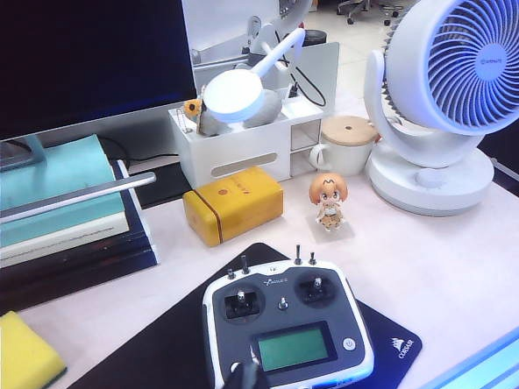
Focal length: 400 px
If someone at the camera is told to take the rightmost of the two, which do they pick, the sponge seen at (25,363) or the grey controller seen at (285,325)?
Answer: the grey controller
Gripper's trailing side when heading for the sponge seen at (25,363), camera view: left or right?
Answer: right
